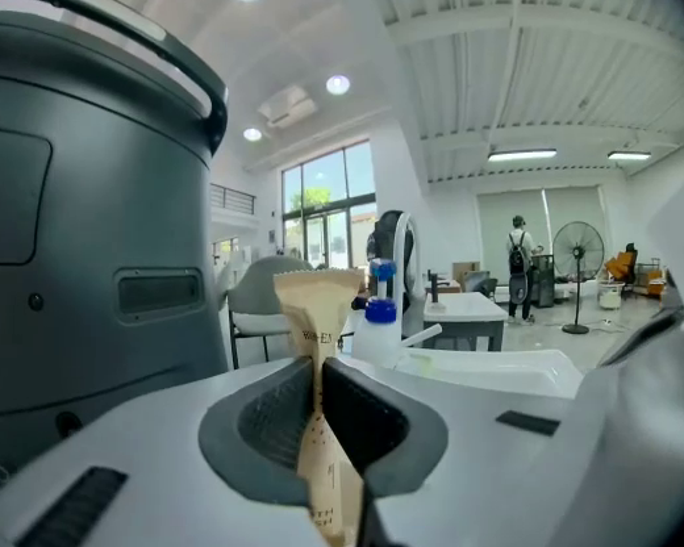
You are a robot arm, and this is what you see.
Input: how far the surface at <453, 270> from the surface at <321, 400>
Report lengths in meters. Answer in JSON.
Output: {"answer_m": 4.96}
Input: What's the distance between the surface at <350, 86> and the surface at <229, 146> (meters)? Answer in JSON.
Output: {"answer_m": 3.94}
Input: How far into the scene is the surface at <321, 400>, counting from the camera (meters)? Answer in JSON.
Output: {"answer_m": 0.10}
